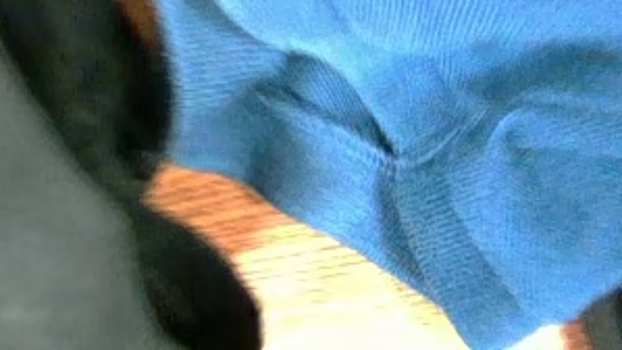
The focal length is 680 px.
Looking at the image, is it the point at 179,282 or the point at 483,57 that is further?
the point at 179,282

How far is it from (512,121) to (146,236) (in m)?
0.09

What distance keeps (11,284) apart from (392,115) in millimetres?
112

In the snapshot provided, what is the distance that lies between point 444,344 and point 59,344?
4.10 inches

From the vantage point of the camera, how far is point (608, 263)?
0.464ft

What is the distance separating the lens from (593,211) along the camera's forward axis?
0.464 feet

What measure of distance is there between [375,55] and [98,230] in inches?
3.34

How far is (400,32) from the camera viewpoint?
0.435 ft

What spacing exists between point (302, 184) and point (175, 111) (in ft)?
0.11

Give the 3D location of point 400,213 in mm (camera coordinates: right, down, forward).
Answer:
(19, 9, 150)

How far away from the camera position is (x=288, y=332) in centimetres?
17.7

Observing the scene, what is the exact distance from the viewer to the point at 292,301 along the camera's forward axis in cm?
17.5

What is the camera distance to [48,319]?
0.18 m

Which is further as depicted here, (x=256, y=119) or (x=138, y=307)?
(x=138, y=307)

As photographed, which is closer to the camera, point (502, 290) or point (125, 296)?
point (502, 290)

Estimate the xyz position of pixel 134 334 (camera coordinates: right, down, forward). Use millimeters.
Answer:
(-49, 44, 179)

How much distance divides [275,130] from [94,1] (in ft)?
0.18

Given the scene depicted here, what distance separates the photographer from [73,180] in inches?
6.64

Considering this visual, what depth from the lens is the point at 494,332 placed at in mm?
147

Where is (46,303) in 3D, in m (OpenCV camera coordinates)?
(-0.073, 0.035, 0.177)

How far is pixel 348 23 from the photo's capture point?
5.20 inches
